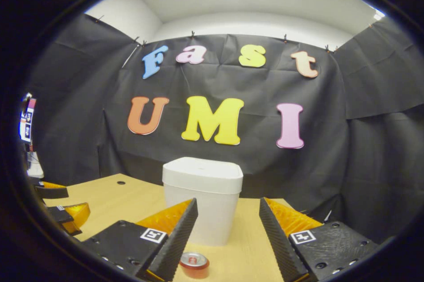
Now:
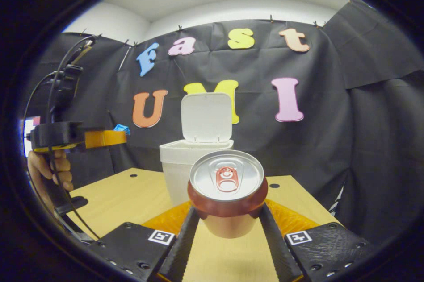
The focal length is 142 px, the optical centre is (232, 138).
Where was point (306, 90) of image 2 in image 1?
[309, 118]
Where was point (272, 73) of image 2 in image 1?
[278, 97]
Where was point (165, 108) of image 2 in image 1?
[164, 118]
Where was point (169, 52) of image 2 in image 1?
[177, 58]
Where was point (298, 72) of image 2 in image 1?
[304, 98]
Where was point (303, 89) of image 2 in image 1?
[306, 117]
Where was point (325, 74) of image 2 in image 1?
[329, 103]
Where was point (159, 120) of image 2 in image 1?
[155, 129]
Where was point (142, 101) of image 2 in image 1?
[140, 105]
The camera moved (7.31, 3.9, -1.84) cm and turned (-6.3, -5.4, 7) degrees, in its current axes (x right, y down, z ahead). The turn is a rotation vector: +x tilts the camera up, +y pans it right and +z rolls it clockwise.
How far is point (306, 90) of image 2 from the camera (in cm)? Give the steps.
Match in image 1: (309, 118)
Lens distortion: too large to triangulate
Depth ≈ 70.9 cm
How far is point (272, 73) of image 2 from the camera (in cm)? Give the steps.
Match in image 1: (278, 97)
Lens distortion: too large to triangulate
Depth ≈ 76.3 cm
